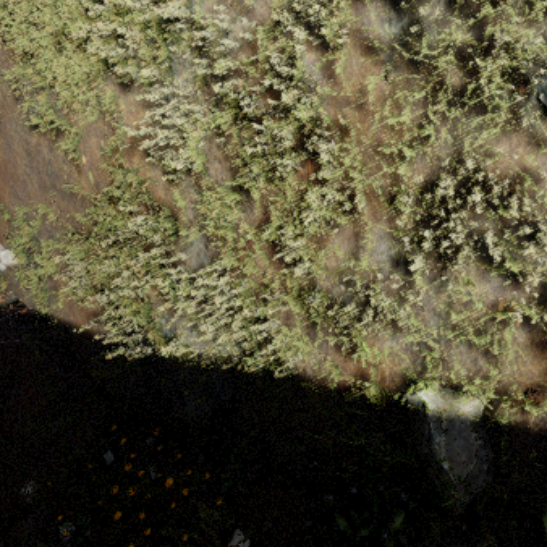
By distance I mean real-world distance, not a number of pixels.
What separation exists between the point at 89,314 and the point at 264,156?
1.84 meters

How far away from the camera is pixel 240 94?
2527 millimetres

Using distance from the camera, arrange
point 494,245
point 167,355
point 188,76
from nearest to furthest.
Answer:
point 494,245 < point 188,76 < point 167,355

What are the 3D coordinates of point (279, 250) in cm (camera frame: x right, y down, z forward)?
(4, -14, 284)

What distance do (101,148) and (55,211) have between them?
78 centimetres

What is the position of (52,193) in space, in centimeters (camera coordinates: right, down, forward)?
(-149, -58, 375)

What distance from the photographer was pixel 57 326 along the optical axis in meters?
4.25

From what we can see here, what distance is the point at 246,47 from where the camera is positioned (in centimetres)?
261

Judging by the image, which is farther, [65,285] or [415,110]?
[65,285]

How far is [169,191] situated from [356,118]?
1.19 metres

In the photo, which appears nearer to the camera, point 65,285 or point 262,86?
point 262,86

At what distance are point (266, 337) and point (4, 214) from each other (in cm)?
256

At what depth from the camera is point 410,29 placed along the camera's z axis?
224 centimetres

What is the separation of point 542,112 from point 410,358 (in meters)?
1.33

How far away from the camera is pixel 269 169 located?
2730 mm

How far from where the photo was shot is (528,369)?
7.81 ft

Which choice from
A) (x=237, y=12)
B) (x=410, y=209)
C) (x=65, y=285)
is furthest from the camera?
(x=65, y=285)

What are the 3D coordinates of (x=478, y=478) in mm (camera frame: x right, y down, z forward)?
(957, 935, 2435)

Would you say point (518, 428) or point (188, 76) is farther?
point (188, 76)

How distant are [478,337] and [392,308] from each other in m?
0.43

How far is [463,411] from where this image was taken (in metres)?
2.48

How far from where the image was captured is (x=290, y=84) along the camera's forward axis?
2466 mm

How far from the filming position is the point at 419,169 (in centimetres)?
241
